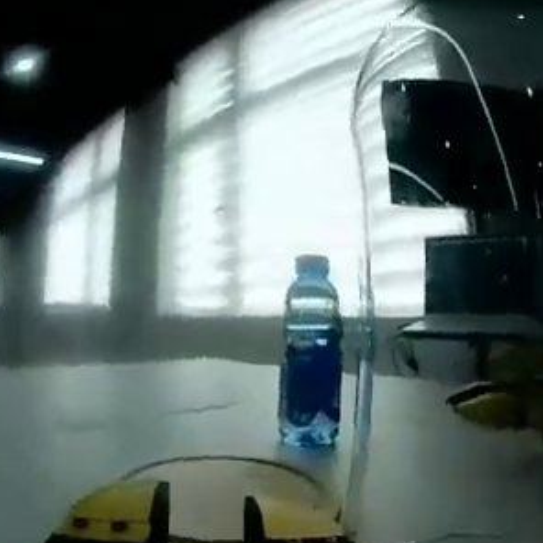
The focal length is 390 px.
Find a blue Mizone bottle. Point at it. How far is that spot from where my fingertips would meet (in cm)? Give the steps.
Where the fingertips would meet: pixel (216, 471), depth ≈ 12.4 cm
Blue Mizone bottle: pixel (310, 356), depth ≈ 40.6 cm
Forward = object depth - fingertip depth = 40.6 - 12.4 = 28.2 cm
Right of the fingertips ≈ 9.5 cm
Down from the fingertips ≈ -1.3 cm
Total distance = √(forward² + right² + down²) = √(28.2² + 9.5² + (-1.3)²) = 29.8 cm
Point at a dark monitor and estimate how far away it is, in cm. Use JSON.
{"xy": [470, 144], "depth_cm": 82.6}
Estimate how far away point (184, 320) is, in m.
2.252
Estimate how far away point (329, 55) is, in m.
1.553
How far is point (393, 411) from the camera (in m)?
0.575
